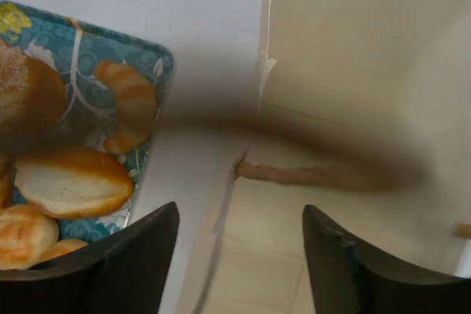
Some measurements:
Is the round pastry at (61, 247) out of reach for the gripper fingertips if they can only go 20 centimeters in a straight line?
Yes.
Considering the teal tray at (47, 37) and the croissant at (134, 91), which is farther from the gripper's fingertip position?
The teal tray.
